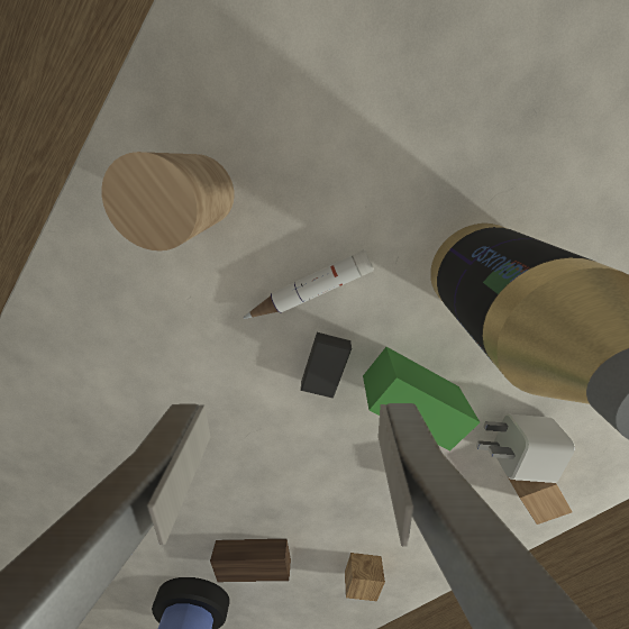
range to the marker at <315, 284>: 0.224 metres
the block at <326, 365> camera distance: 0.252 metres
distance camera to the surface at <7, 119>: 1.025 metres
closer one (the bottle at <540, 316>, the cylinder at <165, 197>): the bottle
depth of the plug at <529, 447>: 0.254 metres
lens-to-surface at <24, 38> distance: 0.939 metres
the surface at <382, 499> depth estimate: 0.335 metres
the surface at <289, 102> vs the surface at <391, 604> closest: the surface at <289, 102>
